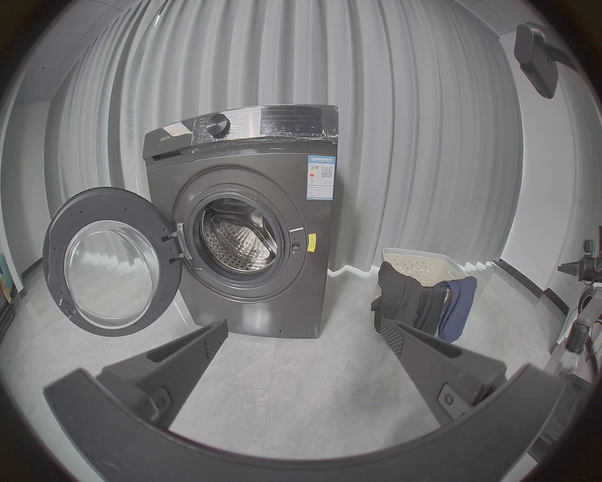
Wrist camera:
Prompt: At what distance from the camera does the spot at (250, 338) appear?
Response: 65.1 cm

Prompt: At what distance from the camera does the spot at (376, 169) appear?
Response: 87.3 cm

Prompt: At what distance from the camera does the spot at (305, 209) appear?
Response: 42.4 cm

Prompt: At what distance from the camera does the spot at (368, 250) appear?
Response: 106.9 cm

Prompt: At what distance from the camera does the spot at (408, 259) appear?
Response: 72.6 cm

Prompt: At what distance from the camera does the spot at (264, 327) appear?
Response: 61.9 cm

